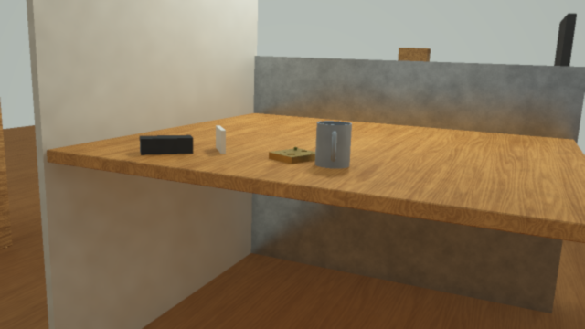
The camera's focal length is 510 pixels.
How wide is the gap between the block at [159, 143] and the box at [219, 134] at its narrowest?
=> 6.4 centimeters
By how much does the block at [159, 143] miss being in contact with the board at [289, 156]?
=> 18.1 centimeters
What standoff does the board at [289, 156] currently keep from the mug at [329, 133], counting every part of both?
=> 1.8 centimeters
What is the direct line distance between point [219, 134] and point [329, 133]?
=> 29.0 centimeters
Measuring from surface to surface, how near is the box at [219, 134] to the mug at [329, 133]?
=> 22.5 centimeters
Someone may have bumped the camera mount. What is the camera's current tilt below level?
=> 12°
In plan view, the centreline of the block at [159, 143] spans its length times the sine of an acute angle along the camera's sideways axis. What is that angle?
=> 71°
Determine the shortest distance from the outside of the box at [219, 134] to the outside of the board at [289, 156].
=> 11.2 centimeters
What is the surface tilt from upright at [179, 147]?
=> 0°
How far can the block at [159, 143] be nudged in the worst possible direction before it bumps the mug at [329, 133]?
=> 29.2 centimeters
